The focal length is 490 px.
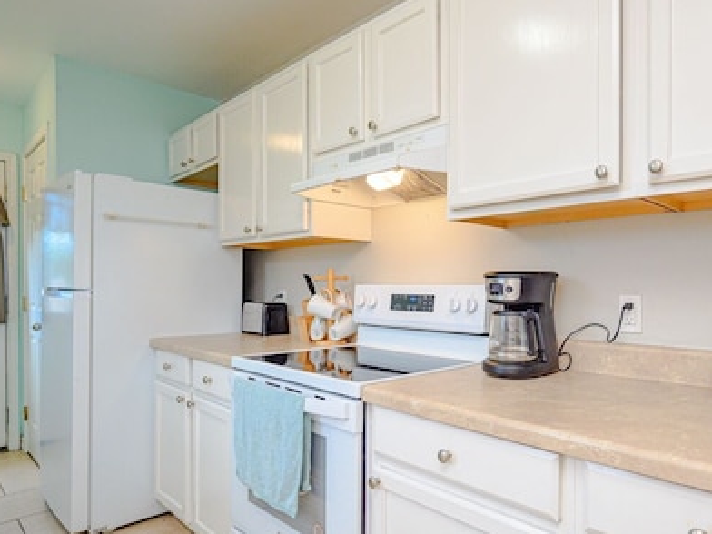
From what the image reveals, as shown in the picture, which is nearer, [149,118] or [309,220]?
[309,220]

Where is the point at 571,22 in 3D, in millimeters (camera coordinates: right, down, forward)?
(559, -628, 1229)

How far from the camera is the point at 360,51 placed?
1914 millimetres

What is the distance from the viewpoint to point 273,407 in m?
1.57

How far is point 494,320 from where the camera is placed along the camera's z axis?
146 cm

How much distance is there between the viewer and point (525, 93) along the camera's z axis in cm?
133

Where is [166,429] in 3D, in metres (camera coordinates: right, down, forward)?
(-0.86, 0.77, 2.45)

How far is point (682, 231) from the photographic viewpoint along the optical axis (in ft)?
4.26

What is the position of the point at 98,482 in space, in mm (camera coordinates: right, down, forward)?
(-1152, 999, 2443)

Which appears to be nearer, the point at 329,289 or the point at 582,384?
the point at 582,384

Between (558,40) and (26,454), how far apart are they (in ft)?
13.9

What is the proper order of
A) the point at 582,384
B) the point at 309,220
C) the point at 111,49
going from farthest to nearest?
the point at 111,49 → the point at 309,220 → the point at 582,384

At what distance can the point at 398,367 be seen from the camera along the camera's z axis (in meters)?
1.65

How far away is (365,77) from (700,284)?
4.43ft

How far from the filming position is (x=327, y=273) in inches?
97.1

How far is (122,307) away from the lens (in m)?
2.54

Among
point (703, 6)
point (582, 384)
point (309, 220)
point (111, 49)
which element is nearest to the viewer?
point (703, 6)

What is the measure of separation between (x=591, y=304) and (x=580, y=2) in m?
0.87

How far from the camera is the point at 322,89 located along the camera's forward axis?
2105 mm

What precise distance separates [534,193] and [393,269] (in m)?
1.02

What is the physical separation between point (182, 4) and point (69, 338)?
1586mm

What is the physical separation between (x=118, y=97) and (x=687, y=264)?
10.3 feet

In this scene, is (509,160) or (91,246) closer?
(509,160)
